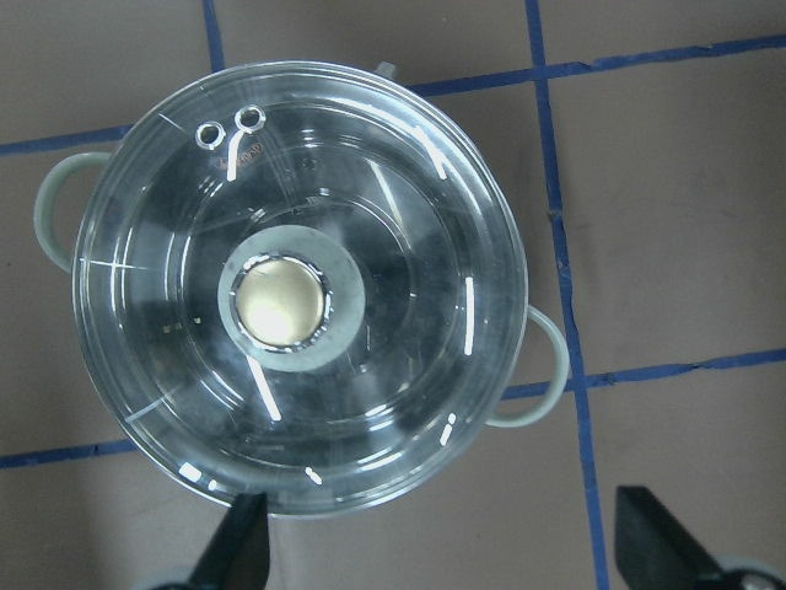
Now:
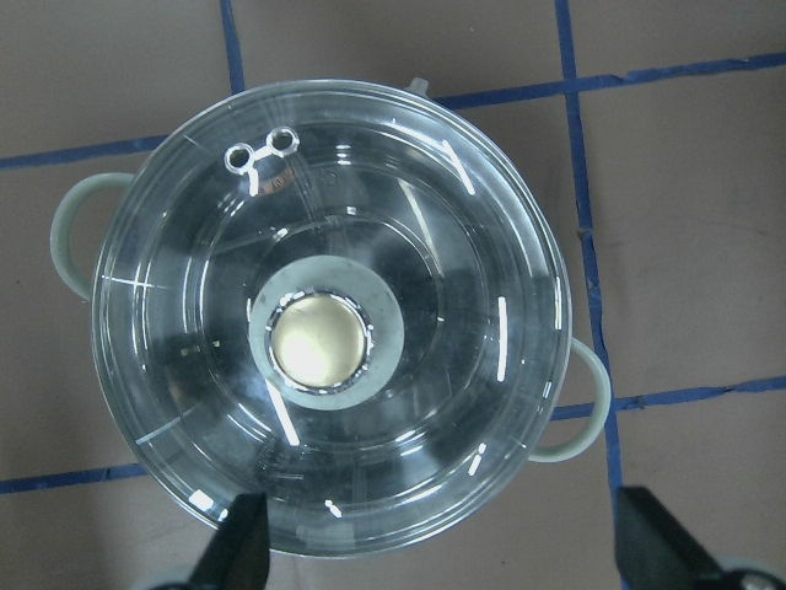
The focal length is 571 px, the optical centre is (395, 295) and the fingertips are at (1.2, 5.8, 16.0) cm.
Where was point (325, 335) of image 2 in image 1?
[286, 295]
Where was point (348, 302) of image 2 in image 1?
[309, 267]
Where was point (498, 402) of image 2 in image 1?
[461, 369]
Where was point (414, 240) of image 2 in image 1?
[385, 219]
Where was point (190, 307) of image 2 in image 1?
[170, 282]
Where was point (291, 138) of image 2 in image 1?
[258, 115]
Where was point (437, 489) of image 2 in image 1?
[405, 453]
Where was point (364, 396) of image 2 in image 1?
[326, 358]
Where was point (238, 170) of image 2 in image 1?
[209, 145]
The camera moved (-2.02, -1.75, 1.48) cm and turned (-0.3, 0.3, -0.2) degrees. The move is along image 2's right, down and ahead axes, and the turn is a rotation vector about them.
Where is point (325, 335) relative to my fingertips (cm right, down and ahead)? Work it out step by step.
In image 1: (286, 295)
Lens distortion: small
With the camera's turn undone = (286, 295) rotated by (0.3, -0.3, 0.2) degrees = (283, 292)
Disparity in y = 292 - 335 = -43 px
Pixels from centre = 292 - 295 = -3 px
Depth = (focal length * move down - pixels from centre * move ahead) / disparity = (571 * (-1.75) - (-3) * 1.48) / (-43) = (-999.25 - (-4.44)) / (-43) = -994.81 / (-43) = 23.1 cm
Right of the camera = (x - centre x) * depth / focal length = (325 - 395) * 23.1 / 571 = -2.8 cm
Down from the camera = (y - centre y) * depth / focal length = (335 - 295) * 23.1 / 571 = 1.6 cm
Offset = (right, down, depth) - fingertips = (-2.8, 1.6, 23.1) - (1.2, 5.8, 16.0) = (-4.0, -4.2, 7.1) cm
Would the fingertips close on that exact spot? no
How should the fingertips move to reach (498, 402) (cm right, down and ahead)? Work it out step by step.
In image 1: (461, 369)
Lens distortion: small
With the camera's turn undone = (461, 369) rotated by (0.3, -0.3, 0.2) degrees = (458, 366)
Disparity in x = 458 - 498 = -40 px
Pixels from centre = 458 - 395 = 63 px
Depth = (focal length * move right - pixels from centre * move ahead) / disparity = (571 * (-2.02) - 63 * 1.48) / (-40) = (-1153.42 - 93.24) / (-40) = -1246.66 / (-40) = 31.2 cm
Right of the camera = (x - centre x) * depth / focal length = (498 - 395) * 31.2 / 571 = 5.6 cm
Down from the camera = (y - centre y) * depth / focal length = (402 - 295) * 31.2 / 571 = 5.8 cm
Offset = (right, down, depth) - fingertips = (5.6, 5.8, 31.2) - (1.2, 5.8, 16.0) = (4.4, 0.0, 15.2) cm
Would the fingertips close on that exact spot? no
